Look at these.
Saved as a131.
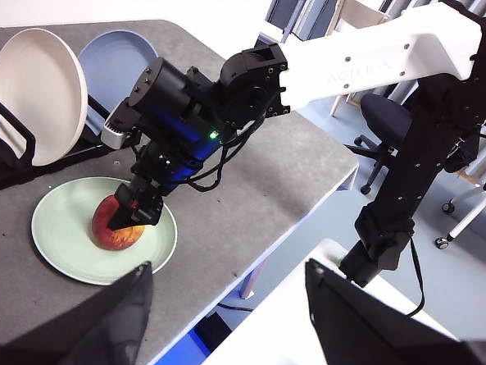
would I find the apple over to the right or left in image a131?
left

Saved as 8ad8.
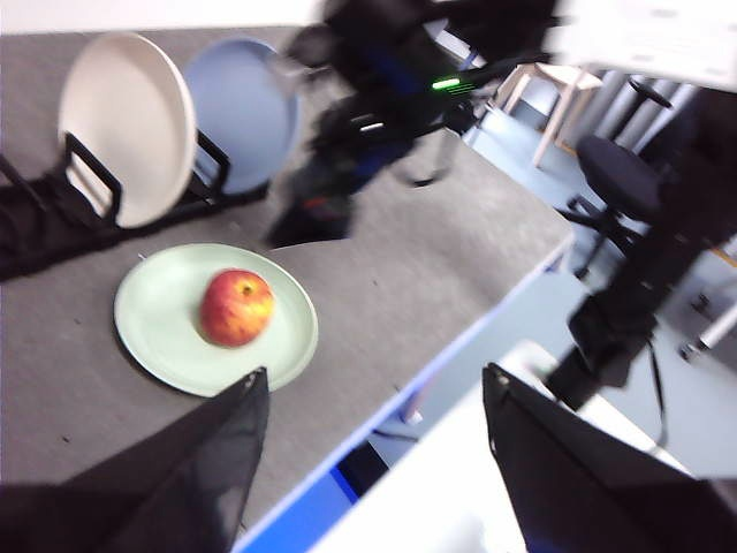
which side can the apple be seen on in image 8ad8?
left

